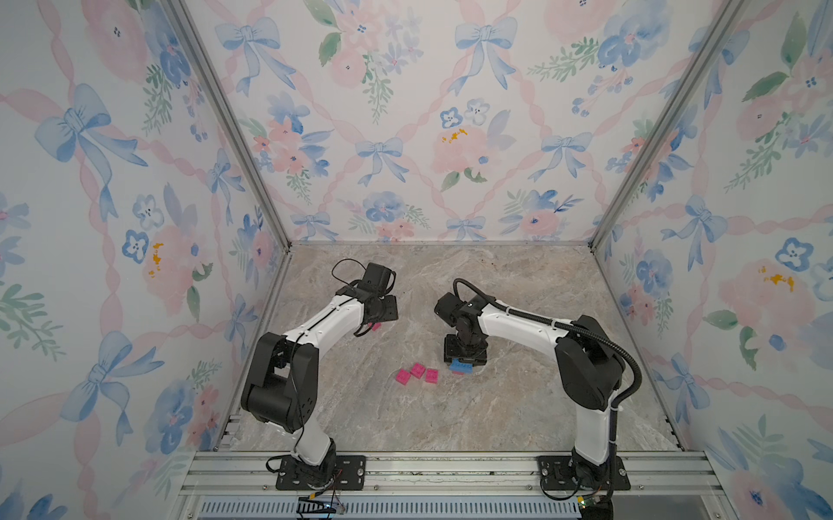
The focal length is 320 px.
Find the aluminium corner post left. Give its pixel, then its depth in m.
(279, 228), 1.183 m
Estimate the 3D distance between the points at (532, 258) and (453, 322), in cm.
56.1
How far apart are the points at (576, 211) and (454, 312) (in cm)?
70.0
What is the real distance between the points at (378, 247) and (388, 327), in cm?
35.5
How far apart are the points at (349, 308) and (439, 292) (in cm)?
51.0
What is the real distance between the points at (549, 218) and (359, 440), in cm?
95.6
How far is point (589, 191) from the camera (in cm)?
109.9
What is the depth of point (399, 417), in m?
0.84
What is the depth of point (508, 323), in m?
0.61
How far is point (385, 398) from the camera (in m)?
0.87
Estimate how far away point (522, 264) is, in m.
1.17
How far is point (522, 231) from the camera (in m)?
1.22
